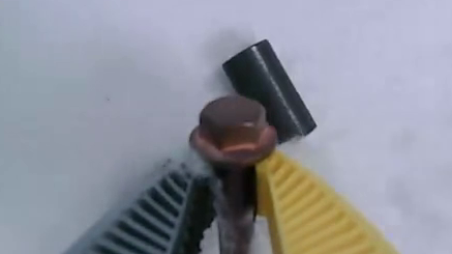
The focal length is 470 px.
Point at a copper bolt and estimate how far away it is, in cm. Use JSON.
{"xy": [233, 128], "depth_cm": 11.2}
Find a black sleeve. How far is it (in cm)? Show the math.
Pixel: (270, 89)
Endpoints: (242, 50), (293, 138)
Apparent size = sqrt((293 - 242)**2 + (138 - 50)**2) = 102 px
Actual size ~ 3.3 cm
Distance from the camera = focal length * actual size / apparent size = 470 * 3.3 / 102 = 15.2 cm
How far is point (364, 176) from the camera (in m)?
0.168
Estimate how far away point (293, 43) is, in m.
0.173
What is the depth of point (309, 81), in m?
0.171
